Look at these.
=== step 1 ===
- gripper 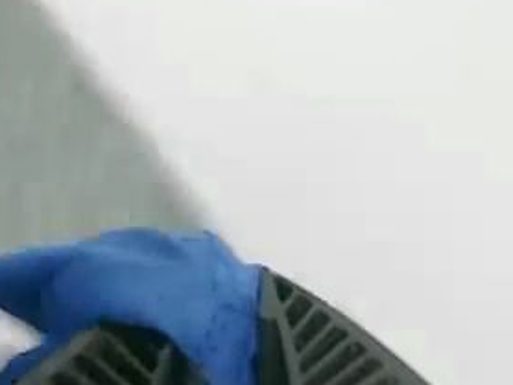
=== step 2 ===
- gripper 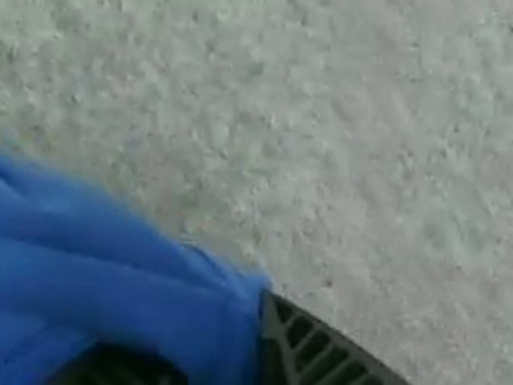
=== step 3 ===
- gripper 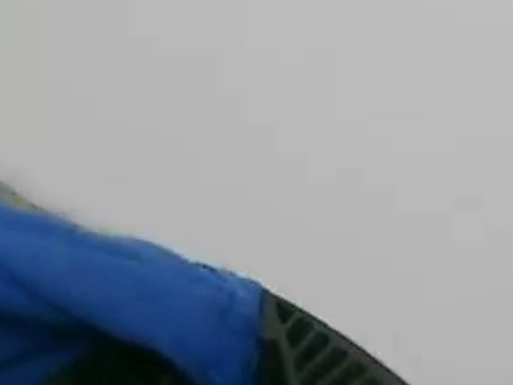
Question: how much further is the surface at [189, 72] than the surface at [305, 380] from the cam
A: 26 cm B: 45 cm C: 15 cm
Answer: A

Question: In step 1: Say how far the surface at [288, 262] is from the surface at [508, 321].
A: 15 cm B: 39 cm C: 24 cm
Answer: A

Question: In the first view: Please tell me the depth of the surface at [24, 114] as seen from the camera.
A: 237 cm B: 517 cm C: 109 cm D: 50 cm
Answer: D

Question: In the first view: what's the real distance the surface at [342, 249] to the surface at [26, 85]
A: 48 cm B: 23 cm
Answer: B

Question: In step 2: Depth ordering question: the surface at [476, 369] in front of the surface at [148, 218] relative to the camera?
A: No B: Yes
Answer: A

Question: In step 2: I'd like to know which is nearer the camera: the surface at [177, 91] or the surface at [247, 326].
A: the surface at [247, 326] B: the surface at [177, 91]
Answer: A

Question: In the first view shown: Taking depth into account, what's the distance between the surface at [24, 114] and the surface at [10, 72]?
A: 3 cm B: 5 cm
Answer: A

